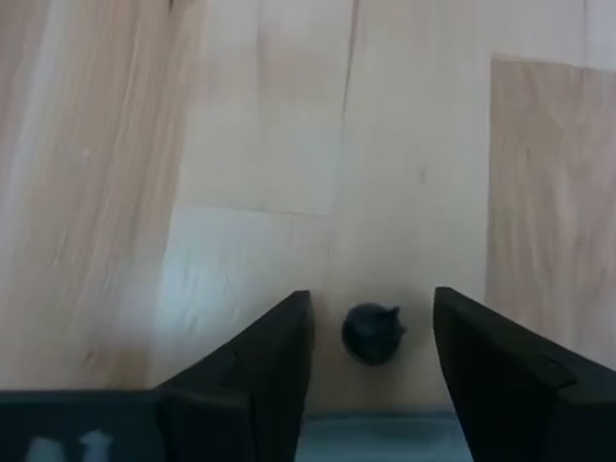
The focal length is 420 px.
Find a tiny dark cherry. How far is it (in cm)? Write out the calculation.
Location: (372, 333)
Endpoints: (373, 303), (373, 365)
Apparent size = 365 - 303 = 62 px
Real size ≈ 1.5 cm
Depth = focal length · real size / apparent size = 420 · 1.5 / 62 = 10.2 cm
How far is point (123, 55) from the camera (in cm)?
11.2
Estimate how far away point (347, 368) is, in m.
0.10
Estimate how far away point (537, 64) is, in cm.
12.1
